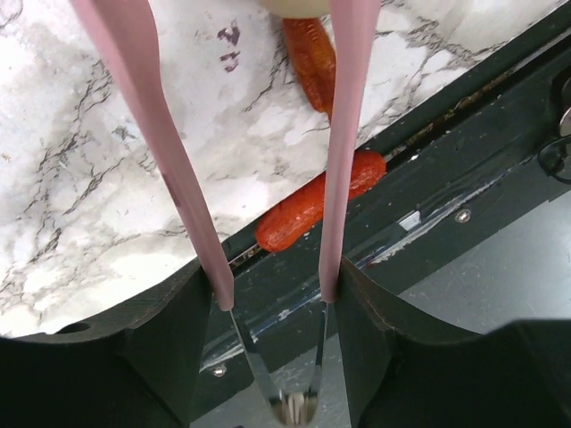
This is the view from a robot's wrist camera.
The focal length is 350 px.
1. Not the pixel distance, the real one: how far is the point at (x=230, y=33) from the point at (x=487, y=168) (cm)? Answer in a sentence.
The point at (x=230, y=33) and the point at (x=487, y=168) sit about 20.0 cm from each other.
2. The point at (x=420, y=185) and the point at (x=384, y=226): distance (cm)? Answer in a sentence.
The Euclidean distance from the point at (x=420, y=185) to the point at (x=384, y=226) measures 3.9 cm.
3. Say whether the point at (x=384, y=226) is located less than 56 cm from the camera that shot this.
Yes.
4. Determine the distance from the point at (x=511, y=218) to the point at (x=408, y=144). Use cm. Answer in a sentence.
The estimated distance from the point at (x=408, y=144) to the point at (x=511, y=218) is 13.3 cm.
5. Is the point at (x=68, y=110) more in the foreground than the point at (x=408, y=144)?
Yes.
